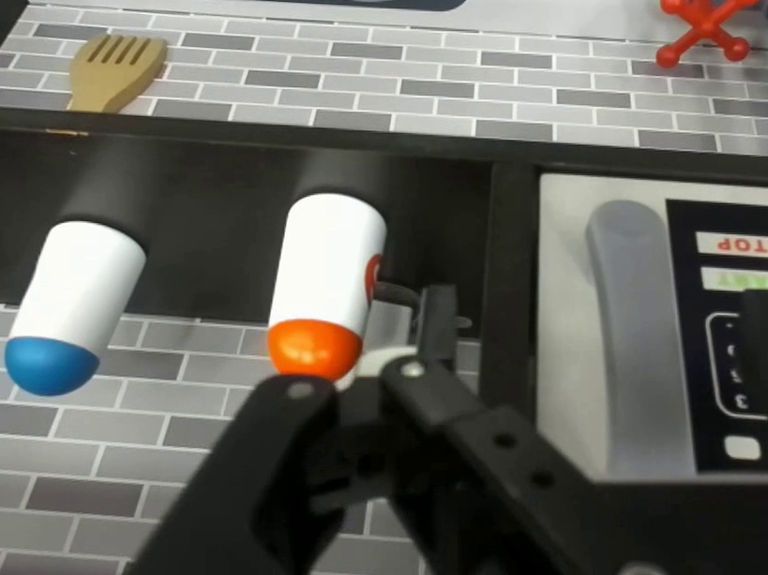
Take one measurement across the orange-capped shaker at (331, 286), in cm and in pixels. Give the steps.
Physical size ≈ 3.0 cm
Opposite edges: (277, 276), (373, 295)
Size in the image = √((373 - 277)² + (295 - 276)²) = 98 px
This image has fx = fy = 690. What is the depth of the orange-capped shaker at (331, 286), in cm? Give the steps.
Distance = focal length · physical size / size in the image = 690 · 3.0 / 98 = 21.1 cm
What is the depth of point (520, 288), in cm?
18.3
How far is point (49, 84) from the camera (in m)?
0.39
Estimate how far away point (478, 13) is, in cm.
40.7
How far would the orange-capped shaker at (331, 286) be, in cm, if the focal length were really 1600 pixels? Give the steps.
Distance = focal length · physical size / size in the image = 1600 · 3.0 / 98 = 49.0 cm
